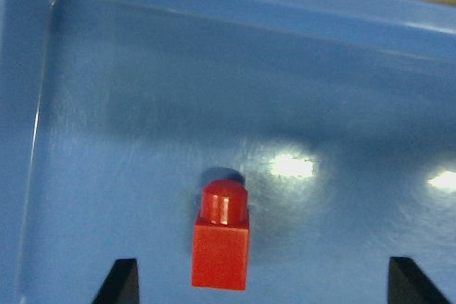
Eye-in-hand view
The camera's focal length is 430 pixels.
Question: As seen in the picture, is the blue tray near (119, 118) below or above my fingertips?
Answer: Above.

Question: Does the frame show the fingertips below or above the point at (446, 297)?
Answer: Above.

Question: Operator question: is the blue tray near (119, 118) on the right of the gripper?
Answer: No.

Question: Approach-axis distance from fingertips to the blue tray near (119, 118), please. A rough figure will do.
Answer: 0.10 meters.

